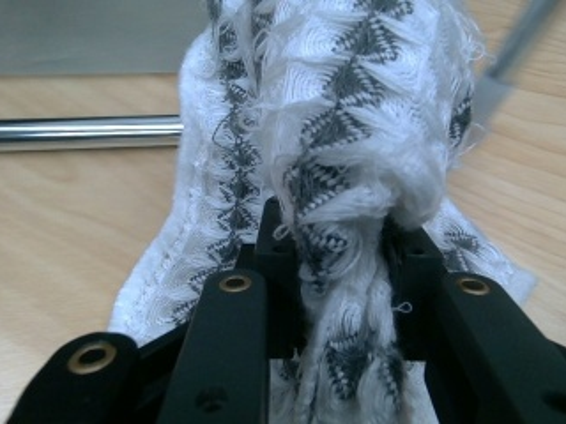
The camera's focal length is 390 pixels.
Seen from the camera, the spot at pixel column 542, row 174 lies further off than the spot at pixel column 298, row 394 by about 6 cm.
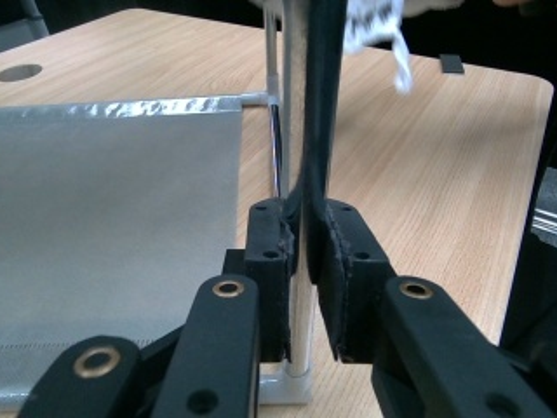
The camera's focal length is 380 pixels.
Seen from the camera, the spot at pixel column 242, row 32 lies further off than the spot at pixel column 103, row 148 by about 20 cm.
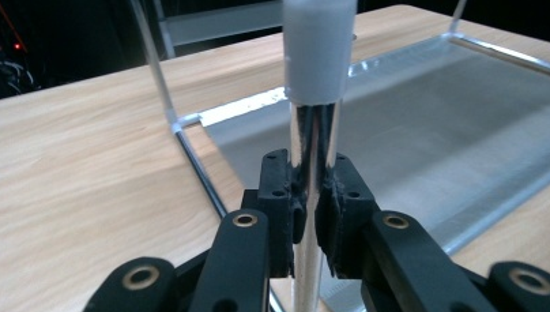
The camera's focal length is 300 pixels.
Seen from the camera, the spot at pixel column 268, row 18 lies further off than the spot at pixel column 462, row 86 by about 132 cm.
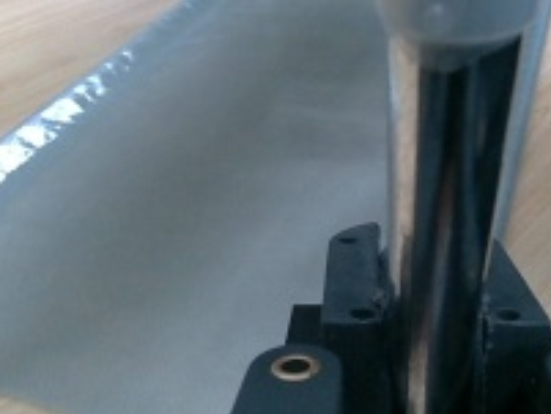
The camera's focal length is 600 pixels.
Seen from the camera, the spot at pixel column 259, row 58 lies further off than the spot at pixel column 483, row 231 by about 34 cm.
